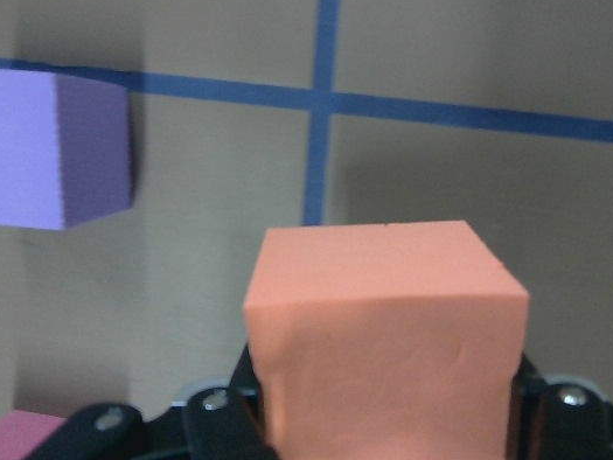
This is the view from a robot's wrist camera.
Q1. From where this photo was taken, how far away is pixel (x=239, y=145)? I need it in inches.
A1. 10.4 in

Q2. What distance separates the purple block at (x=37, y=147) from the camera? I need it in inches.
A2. 8.7 in

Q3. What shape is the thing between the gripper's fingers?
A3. It is a boxy block with flat faces and slightly rounded edges.

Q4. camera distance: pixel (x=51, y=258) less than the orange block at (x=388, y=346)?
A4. no

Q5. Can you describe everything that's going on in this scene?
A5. A black gripper with metal screws is holding a salmon-orange block near the camera. Below is a gray surface crossed by blue lines, with a purple block at the left edge. Part of a pink object also shows in the bottom left corner.

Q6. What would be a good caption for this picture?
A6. A robot gripper holds a colored block above a gray surface marked with blue lines.

